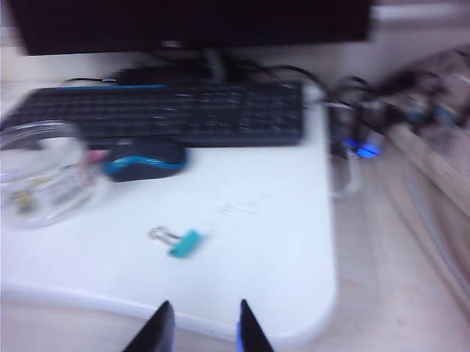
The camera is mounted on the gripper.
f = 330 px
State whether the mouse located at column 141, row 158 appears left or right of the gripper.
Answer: left
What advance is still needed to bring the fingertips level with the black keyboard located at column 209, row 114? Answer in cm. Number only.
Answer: 35.9
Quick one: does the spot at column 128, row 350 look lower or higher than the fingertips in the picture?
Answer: lower
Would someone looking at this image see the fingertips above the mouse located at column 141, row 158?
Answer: no
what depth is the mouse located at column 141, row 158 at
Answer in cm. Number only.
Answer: 36.0
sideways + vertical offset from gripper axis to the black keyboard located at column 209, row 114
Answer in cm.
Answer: left: 3.8, then down: 8.2
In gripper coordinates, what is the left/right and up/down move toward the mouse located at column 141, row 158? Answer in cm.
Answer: left: 10.2, then down: 9.1
